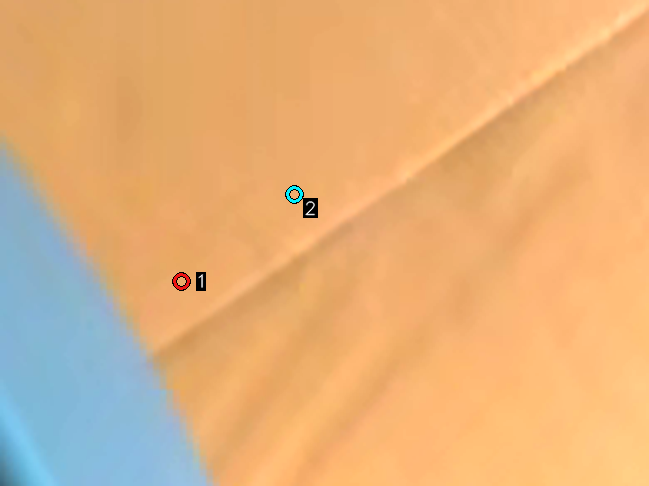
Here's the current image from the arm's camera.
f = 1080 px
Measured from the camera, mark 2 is 40.4 cm away.
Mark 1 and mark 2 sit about 5.9 cm from each other.
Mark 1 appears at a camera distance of 42.3 cm.
